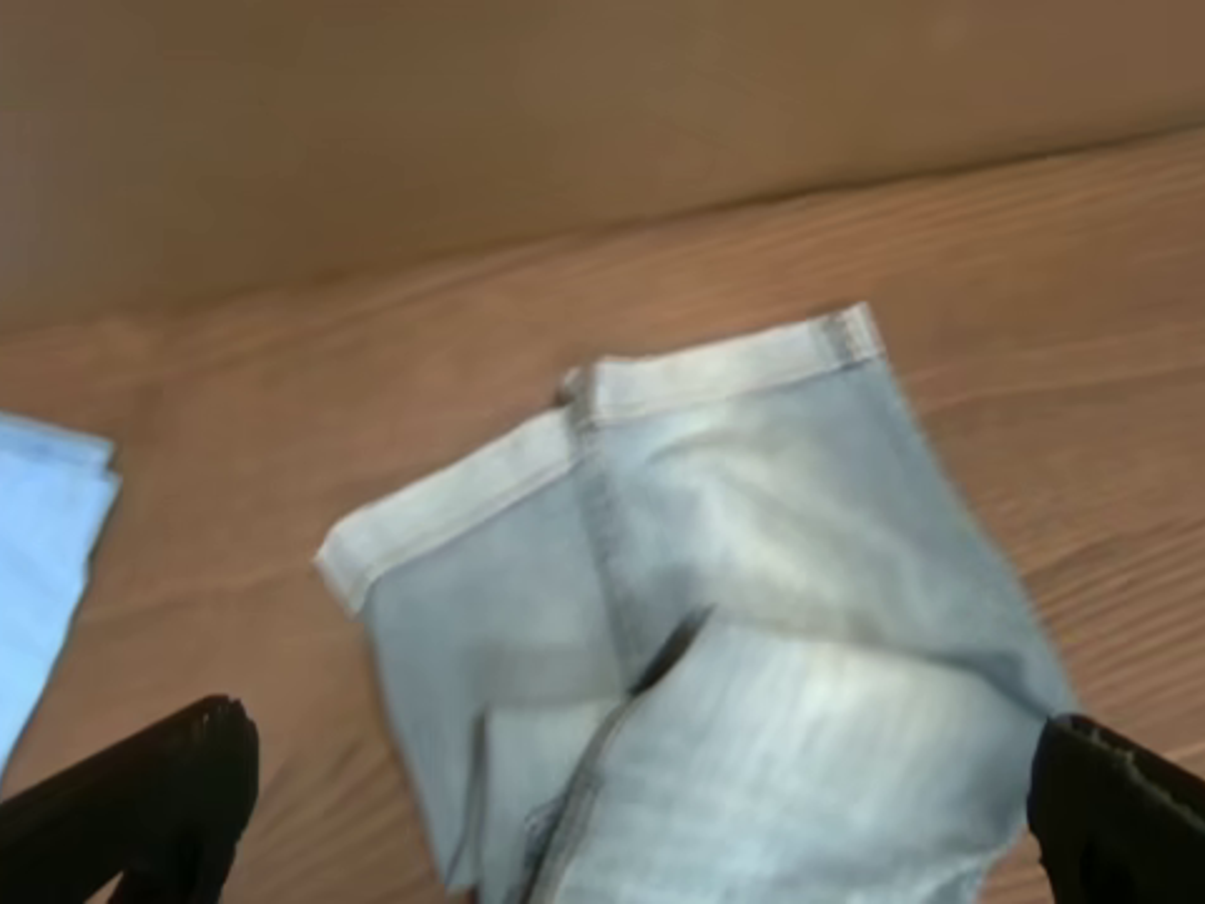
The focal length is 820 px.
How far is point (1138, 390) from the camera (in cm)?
51.5
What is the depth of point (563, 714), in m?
0.41
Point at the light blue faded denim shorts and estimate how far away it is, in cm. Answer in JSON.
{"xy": [726, 498], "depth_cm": 45.7}
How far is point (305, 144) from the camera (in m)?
0.35
